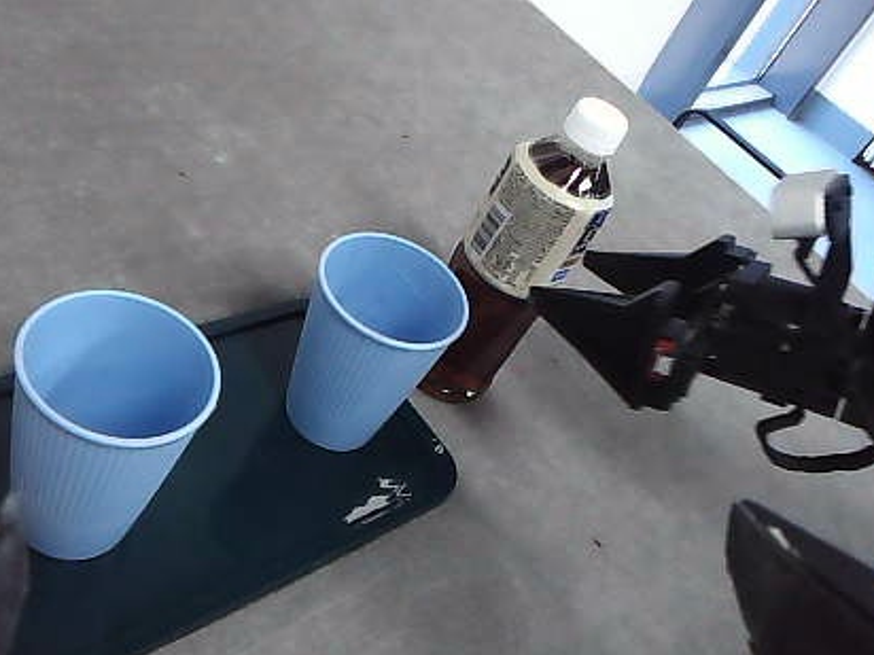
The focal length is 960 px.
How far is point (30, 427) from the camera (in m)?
0.377
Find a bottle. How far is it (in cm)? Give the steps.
Location: (548, 202)
Edges: (473, 222), (565, 275)
Size in pixels = sqrt((565 - 473)^2 + (275 - 222)^2) = 106 px
Real size ≈ 5.9 cm
Distance from the camera = focal length * real size / size in pixels = 960 * 5.9 / 106 = 53.4 cm
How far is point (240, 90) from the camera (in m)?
0.774
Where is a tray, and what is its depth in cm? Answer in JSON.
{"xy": [257, 505], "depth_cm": 50.3}
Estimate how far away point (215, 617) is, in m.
0.452
